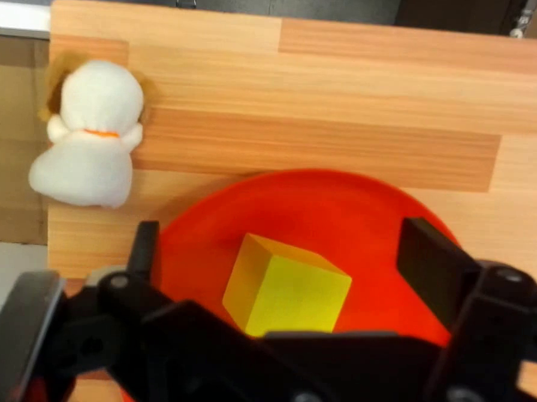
> Confirm or deny: the toy at (90,151) is wider than 4 inches. True or false?
False.
> Depth of the block at (299,289) from the viewer? (in inches) Say it as you would aloud.
Eight inches.
> Which is at a greater distance from the camera, the toy at (90,151) or the plate at (332,207)?
The plate.
> What's your best estimate of how long the toy at (90,151) is? (in inches) Say it as you would aloud.
Three inches.
